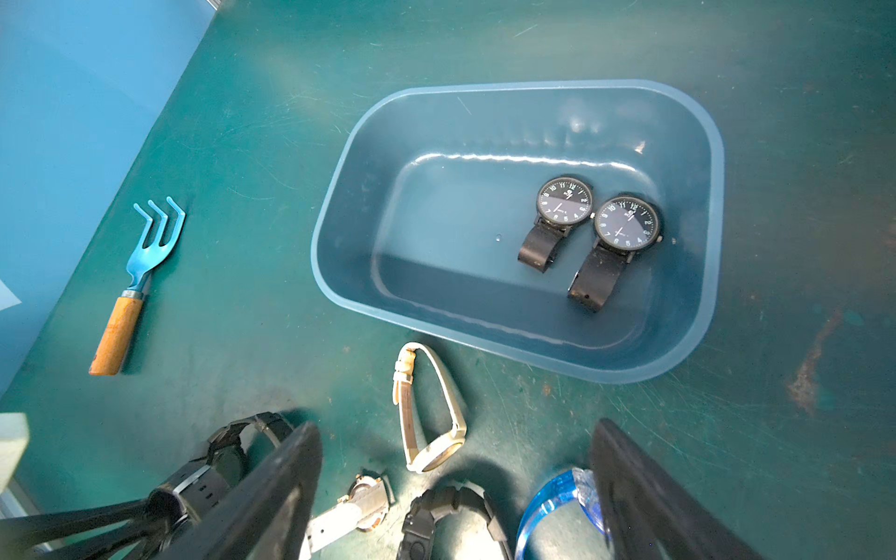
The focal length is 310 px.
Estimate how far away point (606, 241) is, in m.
0.214
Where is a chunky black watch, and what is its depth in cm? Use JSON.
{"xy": [564, 201], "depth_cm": 23.4}
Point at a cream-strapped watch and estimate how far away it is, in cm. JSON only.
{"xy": [427, 458], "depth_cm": 19.6}
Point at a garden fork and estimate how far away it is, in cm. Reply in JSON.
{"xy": [144, 259], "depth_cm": 39.4}
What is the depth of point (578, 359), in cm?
20.6
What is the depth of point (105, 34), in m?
0.454
